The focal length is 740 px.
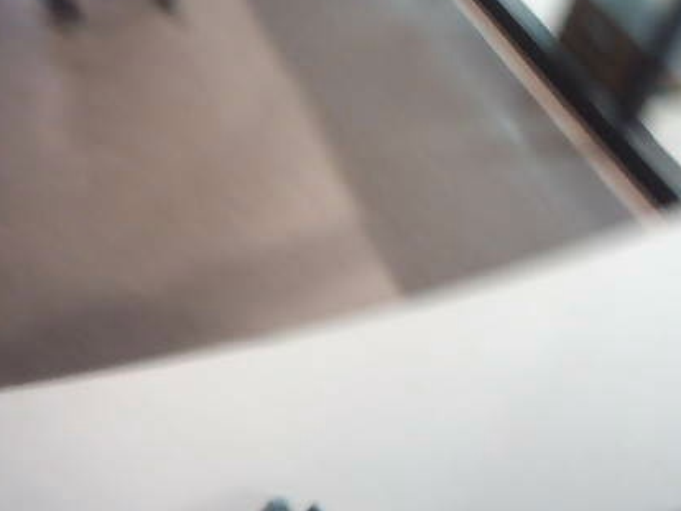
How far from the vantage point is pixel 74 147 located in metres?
1.575

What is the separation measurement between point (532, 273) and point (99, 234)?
3.601 feet

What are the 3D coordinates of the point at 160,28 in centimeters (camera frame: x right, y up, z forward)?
(-45.9, 58.0, 191.4)

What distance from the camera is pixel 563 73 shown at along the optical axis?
193.0 centimetres

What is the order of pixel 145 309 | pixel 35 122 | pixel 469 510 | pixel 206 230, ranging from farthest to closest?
pixel 35 122
pixel 206 230
pixel 145 309
pixel 469 510

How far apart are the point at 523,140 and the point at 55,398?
1.578m

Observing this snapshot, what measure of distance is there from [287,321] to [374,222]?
0.320m

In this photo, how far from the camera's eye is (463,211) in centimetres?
160.2

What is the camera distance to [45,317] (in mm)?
1283

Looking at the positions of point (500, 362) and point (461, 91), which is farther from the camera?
point (461, 91)

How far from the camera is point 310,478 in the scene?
1.237ft

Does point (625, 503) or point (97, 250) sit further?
point (97, 250)

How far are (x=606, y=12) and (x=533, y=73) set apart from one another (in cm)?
27.3

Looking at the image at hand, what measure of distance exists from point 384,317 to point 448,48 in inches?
68.05

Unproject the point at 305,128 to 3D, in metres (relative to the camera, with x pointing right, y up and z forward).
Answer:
(-0.082, 0.293, 1.721)

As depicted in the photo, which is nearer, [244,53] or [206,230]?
[206,230]

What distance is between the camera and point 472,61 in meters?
2.018

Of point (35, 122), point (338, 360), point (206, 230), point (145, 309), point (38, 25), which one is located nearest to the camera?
point (338, 360)

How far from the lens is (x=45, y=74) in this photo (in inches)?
67.86

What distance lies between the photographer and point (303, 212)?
5.033 feet

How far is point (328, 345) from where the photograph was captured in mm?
434

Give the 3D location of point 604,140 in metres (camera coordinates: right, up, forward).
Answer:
(0.654, 0.285, 1.825)

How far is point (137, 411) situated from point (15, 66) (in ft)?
5.142
